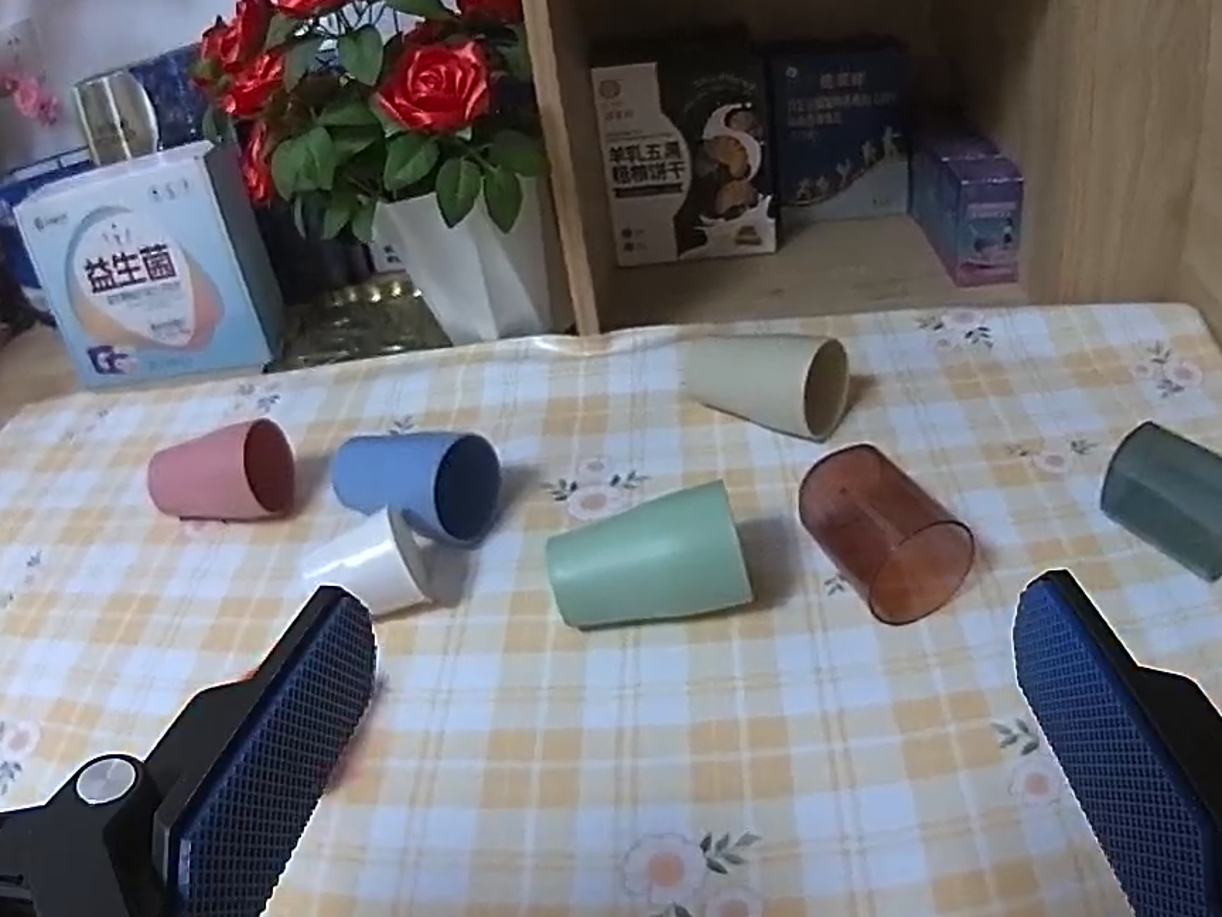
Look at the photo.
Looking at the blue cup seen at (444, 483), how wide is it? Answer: Probably around 2.2 inches.
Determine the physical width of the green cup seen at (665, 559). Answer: Close to 2.5 inches.
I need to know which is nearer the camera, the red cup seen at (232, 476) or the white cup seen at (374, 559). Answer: The white cup is closer to the camera.
